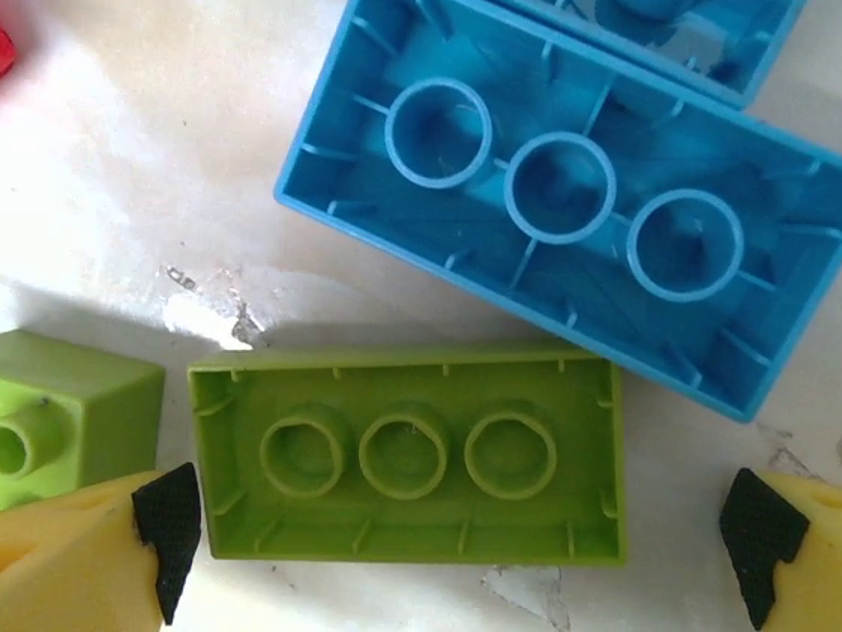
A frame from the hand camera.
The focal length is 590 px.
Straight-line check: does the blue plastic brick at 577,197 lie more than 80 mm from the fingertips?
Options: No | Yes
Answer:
No
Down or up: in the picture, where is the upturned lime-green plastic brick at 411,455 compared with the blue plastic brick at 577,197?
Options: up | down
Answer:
down
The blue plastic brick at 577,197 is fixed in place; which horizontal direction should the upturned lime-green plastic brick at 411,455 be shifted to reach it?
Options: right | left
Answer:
right
